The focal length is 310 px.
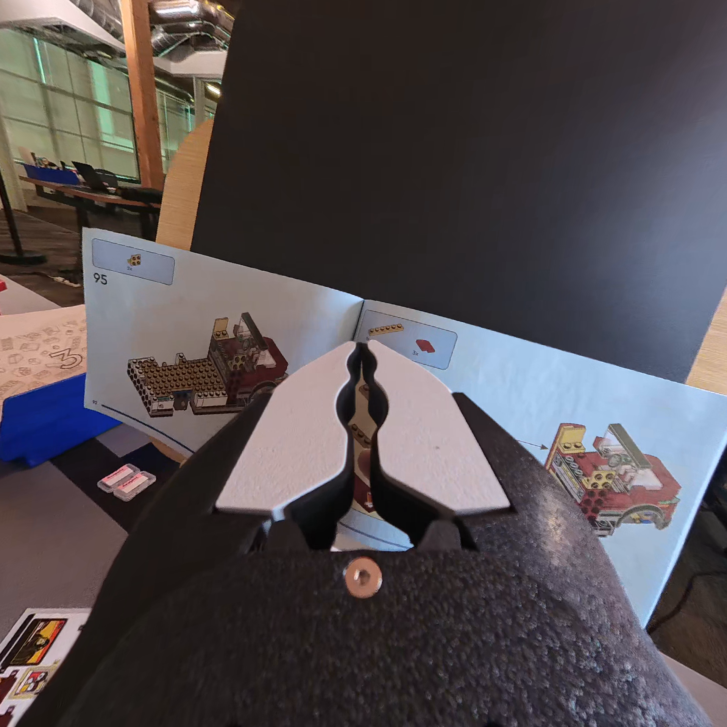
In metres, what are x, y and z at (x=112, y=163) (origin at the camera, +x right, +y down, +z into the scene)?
(-4.081, -3.262, 4.963)

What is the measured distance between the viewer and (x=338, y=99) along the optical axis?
16.6cm

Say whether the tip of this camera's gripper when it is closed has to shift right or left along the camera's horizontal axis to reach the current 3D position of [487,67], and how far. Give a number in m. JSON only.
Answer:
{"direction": "right", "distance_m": 0.061}

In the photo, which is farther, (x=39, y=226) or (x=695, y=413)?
(x=39, y=226)

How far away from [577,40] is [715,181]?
0.291 ft

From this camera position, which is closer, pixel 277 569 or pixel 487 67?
pixel 277 569

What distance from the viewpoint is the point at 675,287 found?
14.1 centimetres

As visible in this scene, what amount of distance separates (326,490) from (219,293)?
0.158 metres

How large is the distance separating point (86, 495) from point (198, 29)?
485.8 cm

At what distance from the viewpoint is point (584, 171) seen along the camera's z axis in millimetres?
143

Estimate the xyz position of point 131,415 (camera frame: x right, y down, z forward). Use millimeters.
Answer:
(-163, 37, 214)

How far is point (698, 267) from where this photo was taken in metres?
0.139

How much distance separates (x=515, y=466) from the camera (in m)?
0.072

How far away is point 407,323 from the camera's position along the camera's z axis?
5.99 inches

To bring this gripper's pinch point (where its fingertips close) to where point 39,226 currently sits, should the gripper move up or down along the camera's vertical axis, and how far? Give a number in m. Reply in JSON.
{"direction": "up", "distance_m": 1.796}

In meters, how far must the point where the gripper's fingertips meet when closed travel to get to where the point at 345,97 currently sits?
0.138

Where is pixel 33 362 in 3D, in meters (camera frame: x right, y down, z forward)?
(-0.447, -0.001, 0.413)

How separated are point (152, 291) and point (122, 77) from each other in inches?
279.92

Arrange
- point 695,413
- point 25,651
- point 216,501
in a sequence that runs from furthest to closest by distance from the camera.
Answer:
1. point 25,651
2. point 695,413
3. point 216,501

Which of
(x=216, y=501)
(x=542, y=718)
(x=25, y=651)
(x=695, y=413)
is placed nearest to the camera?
(x=542, y=718)

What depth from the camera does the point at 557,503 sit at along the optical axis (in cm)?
6.4

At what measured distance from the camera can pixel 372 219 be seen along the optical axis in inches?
6.56

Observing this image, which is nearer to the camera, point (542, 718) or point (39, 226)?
point (542, 718)

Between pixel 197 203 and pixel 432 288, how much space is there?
0.160m

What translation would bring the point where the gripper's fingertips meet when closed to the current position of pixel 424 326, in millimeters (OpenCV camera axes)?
(30, -10, 5)

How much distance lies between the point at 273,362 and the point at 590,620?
15.8cm

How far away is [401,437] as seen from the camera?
0.080m
